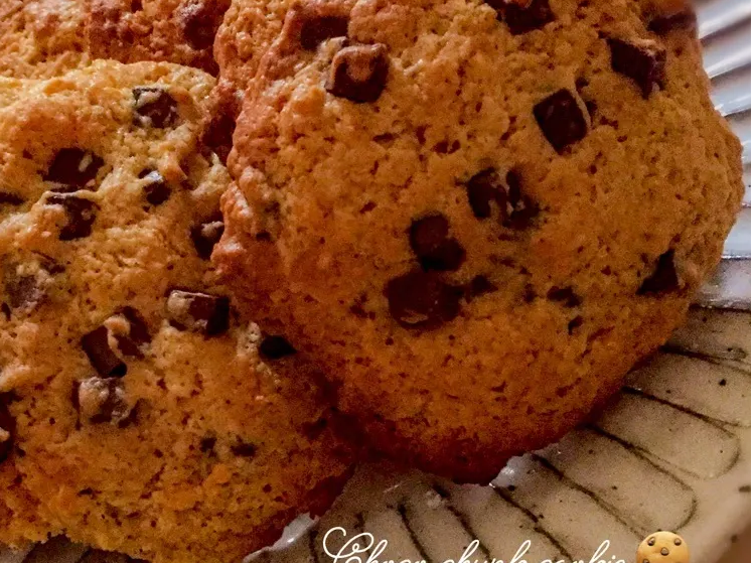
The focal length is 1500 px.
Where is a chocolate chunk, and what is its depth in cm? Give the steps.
Position in the image: (422, 300)
Endpoints: (385, 294), (460, 305)
Apparent size = √((460 - 385)² + (305 - 294)²) = 76 px
Physical size ≈ 1.0 cm
Distance = focal length × physical size / apparent size = 1500 × 1.0 / 76 = 19.7 cm
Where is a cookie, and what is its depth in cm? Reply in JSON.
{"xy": [479, 177], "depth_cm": 20.4}
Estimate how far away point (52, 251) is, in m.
0.218
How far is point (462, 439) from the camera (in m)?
0.212
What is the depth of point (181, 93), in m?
0.227
